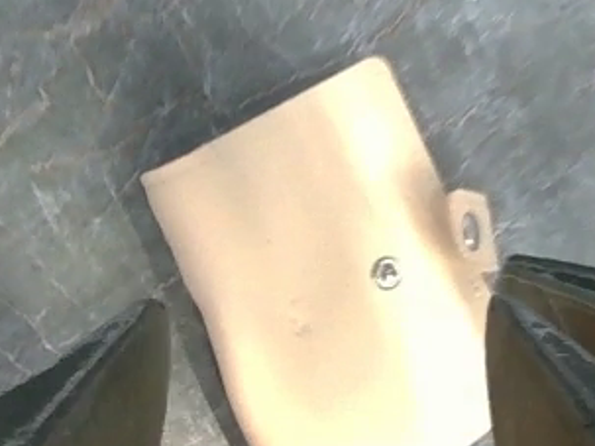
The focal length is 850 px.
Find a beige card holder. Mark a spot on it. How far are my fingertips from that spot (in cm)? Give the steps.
Where the fingertips would meet: pixel (324, 321), depth ≈ 14.9 cm
Beige card holder: pixel (336, 256), depth ≈ 21.4 cm
Ahead = object depth - fingertip depth = 21.4 - 14.9 = 6.5 cm
Right of the fingertips ≈ 0.2 cm
Down from the fingertips ≈ -0.8 cm
Distance = √(ahead² + right² + down²) = √(6.5² + 0.2² + (-0.8)²) = 6.6 cm
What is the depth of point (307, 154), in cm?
20.9
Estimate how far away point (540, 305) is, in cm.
16.1
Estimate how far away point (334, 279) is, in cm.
21.4
